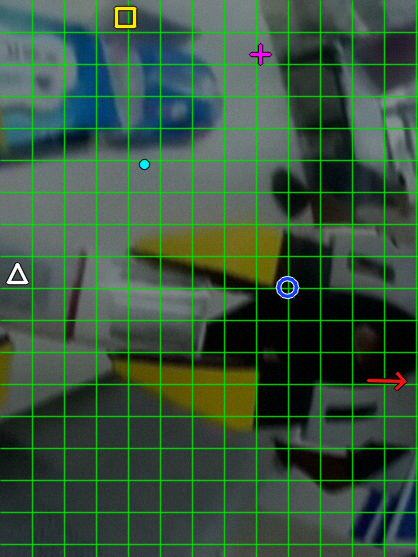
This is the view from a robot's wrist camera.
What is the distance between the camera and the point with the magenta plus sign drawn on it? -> 0.627 m.
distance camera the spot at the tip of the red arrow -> 0.143 m.
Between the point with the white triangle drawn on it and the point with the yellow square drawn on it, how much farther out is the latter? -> 0.199 m.
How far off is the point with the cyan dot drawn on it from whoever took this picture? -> 0.385 m.
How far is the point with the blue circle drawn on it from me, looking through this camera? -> 0.131 m.
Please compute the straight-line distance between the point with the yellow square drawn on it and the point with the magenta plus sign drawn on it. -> 0.400 m.
